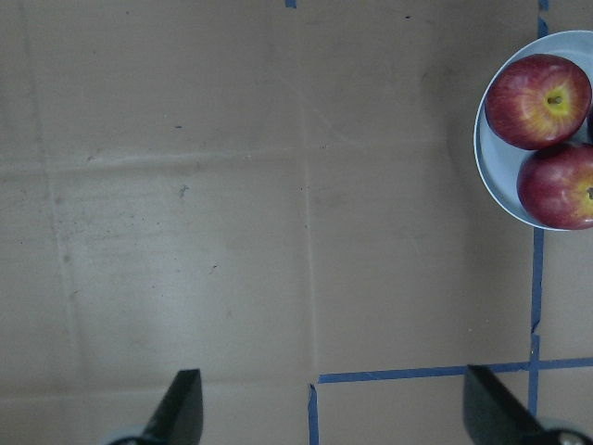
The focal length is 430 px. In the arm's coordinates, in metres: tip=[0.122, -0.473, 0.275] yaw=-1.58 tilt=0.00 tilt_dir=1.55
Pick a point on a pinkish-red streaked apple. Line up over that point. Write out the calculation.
Pinkish-red streaked apple: at (538, 99)
Going straight down, the gripper lands at: (312, 255)
Offset right in the picture ≈ 0.180 m
Offset up in the picture ≈ 0.137 m
Picture right, in the arm's axes = (cos(yaw), sin(yaw)) = (cos(-1.58), sin(-1.58)) = (-0.009, -1.000)
Picture up, in the arm's axes = (-sin(yaw), cos(yaw)) = (1.000, -0.009)
Move = offset right × picture right + offset up × picture up = 0.180 × (-0.009, -1.000) + 0.137 × (1.000, -0.009) = (0.135, -0.181) m
Target = tip + move = (0.122, -0.473) + (0.135, -0.181) = (0.257, -0.654) m
Length of the move = √(0.135² + (-0.181)²) = 0.226 m
Lined up already (within 0.02 m)? 0.226 ≥ 0.02, so no
